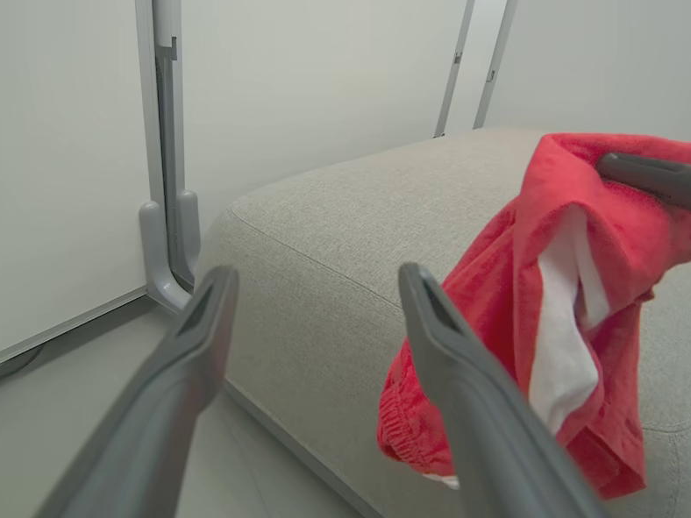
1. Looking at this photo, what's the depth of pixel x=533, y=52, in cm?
123.4 centimetres
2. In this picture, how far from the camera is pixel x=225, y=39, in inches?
27.9 inches
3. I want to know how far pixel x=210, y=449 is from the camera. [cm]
61.1 centimetres
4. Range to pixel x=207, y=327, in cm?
8.4 centimetres
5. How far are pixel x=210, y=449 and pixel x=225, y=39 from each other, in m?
0.656 metres
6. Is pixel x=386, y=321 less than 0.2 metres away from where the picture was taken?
no
